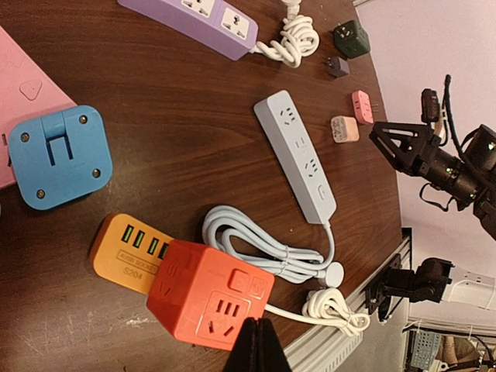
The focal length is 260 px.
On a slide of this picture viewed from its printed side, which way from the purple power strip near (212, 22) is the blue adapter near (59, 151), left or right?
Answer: left
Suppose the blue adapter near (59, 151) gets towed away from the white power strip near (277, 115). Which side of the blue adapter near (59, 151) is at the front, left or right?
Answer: left
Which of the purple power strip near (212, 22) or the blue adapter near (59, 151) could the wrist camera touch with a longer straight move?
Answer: the purple power strip
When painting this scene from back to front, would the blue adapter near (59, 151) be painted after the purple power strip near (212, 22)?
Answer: yes
